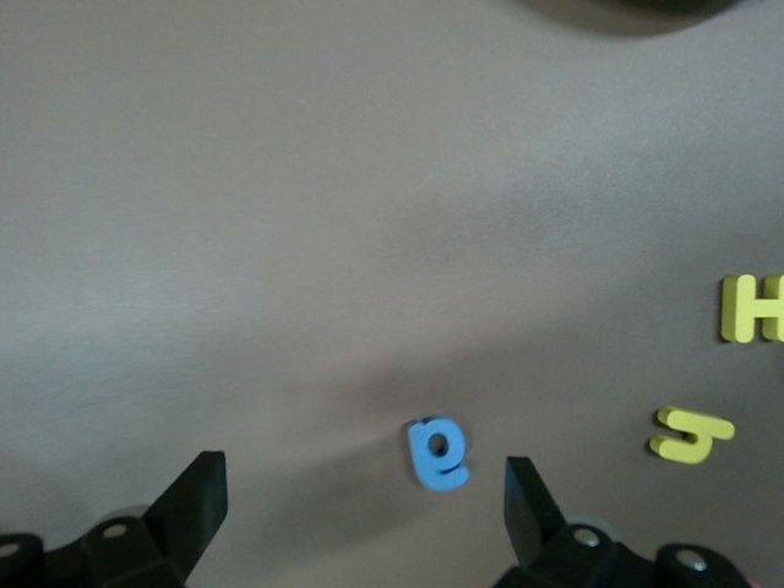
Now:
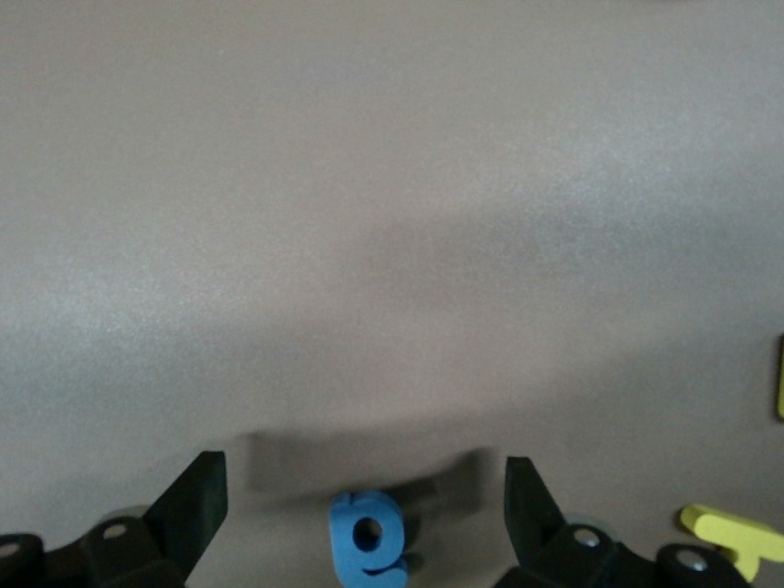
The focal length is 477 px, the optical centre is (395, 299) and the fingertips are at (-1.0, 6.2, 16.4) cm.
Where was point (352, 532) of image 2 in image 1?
[427, 444]
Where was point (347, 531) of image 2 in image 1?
[423, 444]
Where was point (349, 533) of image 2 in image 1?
[425, 445]
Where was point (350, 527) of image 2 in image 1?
[425, 441]
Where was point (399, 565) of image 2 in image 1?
[462, 465]
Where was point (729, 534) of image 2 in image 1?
[690, 423]
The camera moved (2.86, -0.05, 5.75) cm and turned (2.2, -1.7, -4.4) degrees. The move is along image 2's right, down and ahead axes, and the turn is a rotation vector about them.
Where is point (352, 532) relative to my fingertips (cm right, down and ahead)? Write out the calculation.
Same point in image 1: (427, 444)
Lens distortion: small
Without the rotation = (427, 444) rotated by (-2.2, 1.7, 4.4) degrees = (430, 467)
Disparity in x = 430 - 352 = 78 px
Pixels from centre = 430 - 395 = 35 px
Depth = (focal length * move right - pixels from centre * move ahead) / disparity = (477 * 2.86 - 35 * 5.75) / 78 = (1364.22 - 201.25) / 78 = 1162.97 / 78 = 14.9 cm
Right of the camera = (x - centre x) * depth / focal length = (352 - 395) * 14.9 / 477 = -1.3 cm
Down from the camera = (y - centre y) * depth / focal length = (532 - 299) * 14.9 / 477 = 7.3 cm
From the fingertips = (right, down, depth) - fingertips = (-1.3, 7.3, 14.9) - (-1.0, 6.2, 16.4) = (-0.3, 1.1, -1.5) cm
Between the fingers? yes
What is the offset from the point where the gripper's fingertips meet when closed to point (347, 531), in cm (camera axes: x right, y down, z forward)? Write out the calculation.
Same point in image 1: (423, 444)
Lens distortion: small
Without the rotation = (423, 444) rotated by (-2.2, 1.7, 4.4) degrees = (426, 467)
Disparity in x = 426 - 347 = 79 px
Pixels from centre = 426 - 395 = 31 px
Depth = (focal length * move right - pixels from centre * move ahead) / disparity = (477 * 2.86 - 31 * 5.75) / 79 = (1364.22 - 178.25) / 79 = 1185.97 / 79 = 15.0 cm
Right of the camera = (x - centre x) * depth / focal length = (347 - 395) * 15.0 / 477 = -1.5 cm
Down from the camera = (y - centre y) * depth / focal length = (531 - 299) * 15.0 / 477 = 7.3 cm
From the fingertips = (right, down, depth) - fingertips = (-1.5, 7.3, 15.0) - (-1.0, 6.2, 16.4) = (-0.5, 1.1, -1.4) cm
Between the fingers? yes
